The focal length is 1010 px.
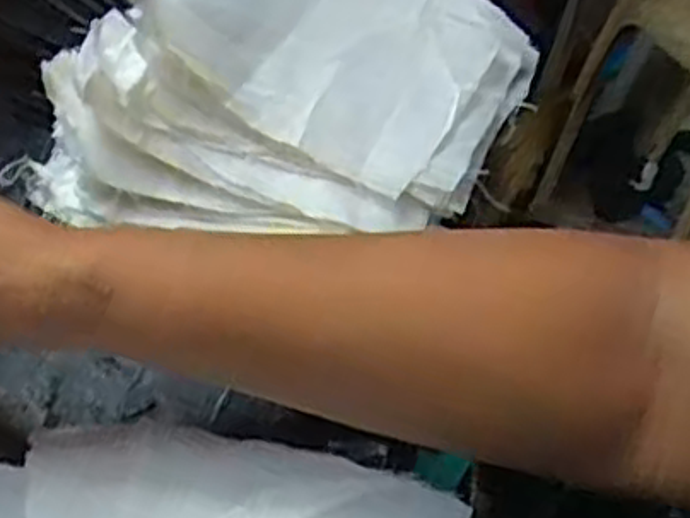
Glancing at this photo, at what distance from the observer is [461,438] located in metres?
0.356

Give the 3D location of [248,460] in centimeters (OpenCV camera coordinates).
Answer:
(-3.6, 7.4, 37.5)

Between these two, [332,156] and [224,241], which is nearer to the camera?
[224,241]

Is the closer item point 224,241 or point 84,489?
point 224,241

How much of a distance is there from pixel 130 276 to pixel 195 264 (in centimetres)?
2.2

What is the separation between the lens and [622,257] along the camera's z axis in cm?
35.2

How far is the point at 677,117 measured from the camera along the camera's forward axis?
160.2cm

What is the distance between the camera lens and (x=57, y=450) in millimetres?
368

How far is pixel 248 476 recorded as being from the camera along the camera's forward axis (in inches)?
14.63

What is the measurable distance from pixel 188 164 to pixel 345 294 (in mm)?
137

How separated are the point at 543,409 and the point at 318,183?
0.160m

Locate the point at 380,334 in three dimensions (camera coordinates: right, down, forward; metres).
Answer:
(0.011, 0.025, 0.334)

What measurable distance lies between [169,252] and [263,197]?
136mm

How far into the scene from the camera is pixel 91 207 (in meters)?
0.443

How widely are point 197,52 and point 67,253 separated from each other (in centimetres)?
15.5

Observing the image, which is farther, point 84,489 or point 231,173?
point 231,173

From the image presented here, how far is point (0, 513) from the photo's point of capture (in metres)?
0.346

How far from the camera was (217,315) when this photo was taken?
12.73 inches

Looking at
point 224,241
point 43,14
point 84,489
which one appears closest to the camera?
point 224,241

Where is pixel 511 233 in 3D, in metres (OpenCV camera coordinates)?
(0.057, -0.009, 0.357)

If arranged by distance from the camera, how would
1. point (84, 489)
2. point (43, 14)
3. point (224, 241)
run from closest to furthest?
point (224, 241), point (84, 489), point (43, 14)

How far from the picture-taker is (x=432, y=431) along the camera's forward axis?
35.5 centimetres

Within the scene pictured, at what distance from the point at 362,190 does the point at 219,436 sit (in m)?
0.140
